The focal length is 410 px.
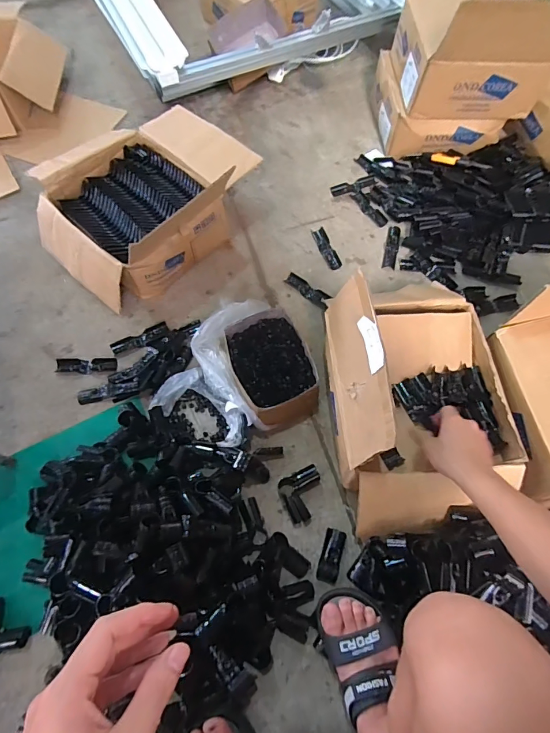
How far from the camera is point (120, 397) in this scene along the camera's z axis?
0.845 meters

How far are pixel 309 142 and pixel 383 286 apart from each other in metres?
0.532

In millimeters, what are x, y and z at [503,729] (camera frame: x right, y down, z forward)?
(155, 246, 278)

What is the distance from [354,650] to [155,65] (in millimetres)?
1302

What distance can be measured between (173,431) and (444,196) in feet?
2.786

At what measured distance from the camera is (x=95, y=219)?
93.5 cm

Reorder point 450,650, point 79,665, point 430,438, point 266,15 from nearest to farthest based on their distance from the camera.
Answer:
point 79,665 < point 450,650 < point 430,438 < point 266,15

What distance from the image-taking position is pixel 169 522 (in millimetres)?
623

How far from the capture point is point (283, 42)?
1.155 m

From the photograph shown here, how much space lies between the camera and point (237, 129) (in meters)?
1.226

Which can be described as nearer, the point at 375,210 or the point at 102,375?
the point at 102,375

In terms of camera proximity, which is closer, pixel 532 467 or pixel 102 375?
pixel 532 467

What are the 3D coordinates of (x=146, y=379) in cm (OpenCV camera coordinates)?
(-26.4, 2.7, 84.3)

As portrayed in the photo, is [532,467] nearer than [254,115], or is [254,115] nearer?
[532,467]

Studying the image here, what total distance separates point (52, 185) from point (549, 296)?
1.051m

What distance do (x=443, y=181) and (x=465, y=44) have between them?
272mm

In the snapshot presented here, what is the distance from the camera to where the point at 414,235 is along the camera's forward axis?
979 mm

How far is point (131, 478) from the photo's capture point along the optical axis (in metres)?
0.709

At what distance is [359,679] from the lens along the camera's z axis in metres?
0.573

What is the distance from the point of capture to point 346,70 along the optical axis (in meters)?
1.301

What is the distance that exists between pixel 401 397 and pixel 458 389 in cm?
10.3

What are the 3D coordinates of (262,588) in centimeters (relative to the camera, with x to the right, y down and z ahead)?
(-2.0, 34.6, 64.1)

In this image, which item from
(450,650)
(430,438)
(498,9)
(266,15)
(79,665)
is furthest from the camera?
(266,15)
